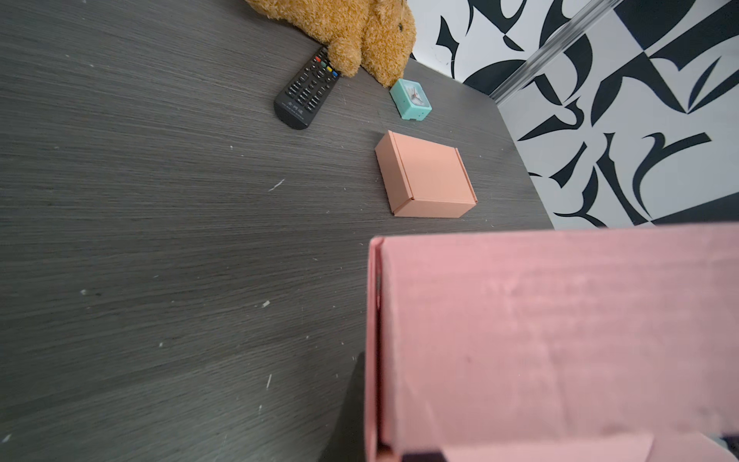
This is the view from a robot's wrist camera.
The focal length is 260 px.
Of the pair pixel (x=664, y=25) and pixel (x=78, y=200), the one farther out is pixel (x=664, y=25).
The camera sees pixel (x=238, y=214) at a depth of 25cm.
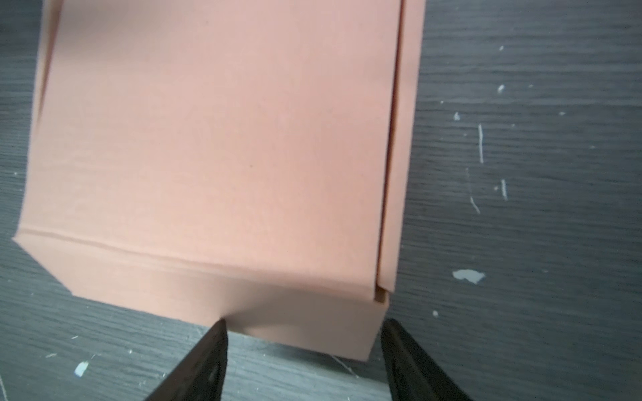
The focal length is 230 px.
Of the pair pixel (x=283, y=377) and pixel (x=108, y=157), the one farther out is pixel (x=283, y=377).
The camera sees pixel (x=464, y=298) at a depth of 10cm.
